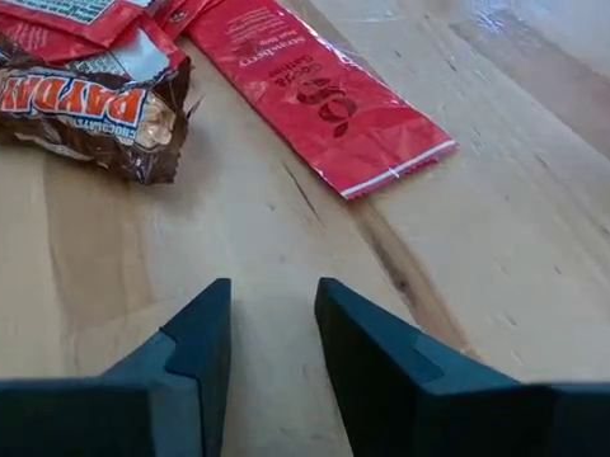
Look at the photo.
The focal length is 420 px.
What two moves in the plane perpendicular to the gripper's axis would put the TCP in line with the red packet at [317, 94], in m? The sideways and vertical offset from the gripper's axis to the red packet at [317, 94] is 0.016 metres to the right and 0.048 metres up.
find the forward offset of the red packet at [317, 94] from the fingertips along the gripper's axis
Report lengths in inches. 2.5 inches forward.
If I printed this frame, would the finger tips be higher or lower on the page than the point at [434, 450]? In the frame, the finger tips appear higher than the point at [434, 450].
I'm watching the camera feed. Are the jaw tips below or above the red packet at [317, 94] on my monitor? The jaw tips appear below the red packet at [317, 94] in the shot.
